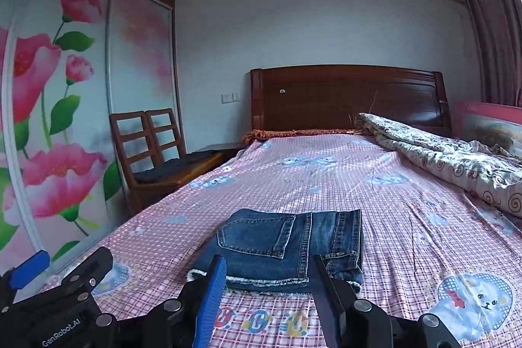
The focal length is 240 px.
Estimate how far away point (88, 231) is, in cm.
117.2
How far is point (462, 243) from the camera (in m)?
0.358
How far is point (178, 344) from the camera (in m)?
0.063
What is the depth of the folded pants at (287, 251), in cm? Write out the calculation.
True size ≈ 26.1 cm
Edges: (199, 251), (363, 252)
Size in the image = √((363 − 199)² + (252 − 251)²) = 164 px
Depth = focal length × true size ÷ size in the image = 240 × 26.1 ÷ 164 = 38.2 cm
